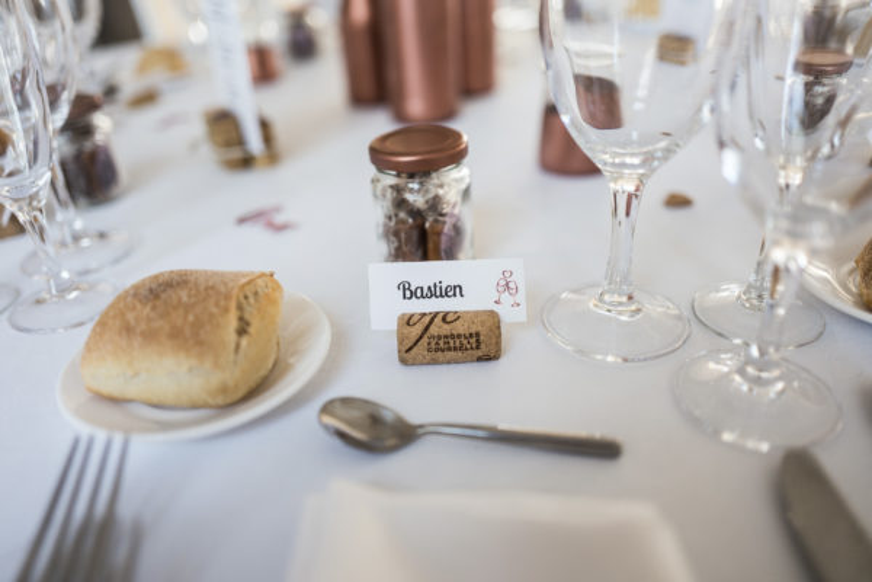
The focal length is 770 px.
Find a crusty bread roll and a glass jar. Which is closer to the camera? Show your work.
Crusty bread roll: pixel (186, 339), depth ≈ 31.5 cm
Glass jar: pixel (422, 194), depth ≈ 40.3 cm
Comparison: 31.5 < 40.3
Answer: crusty bread roll
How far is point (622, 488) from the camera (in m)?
0.30
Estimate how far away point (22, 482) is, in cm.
31.8
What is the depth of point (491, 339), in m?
0.36
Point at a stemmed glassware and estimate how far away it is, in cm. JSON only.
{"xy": [749, 309], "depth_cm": 39.2}
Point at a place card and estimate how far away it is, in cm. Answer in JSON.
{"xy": [446, 288], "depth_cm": 37.1}
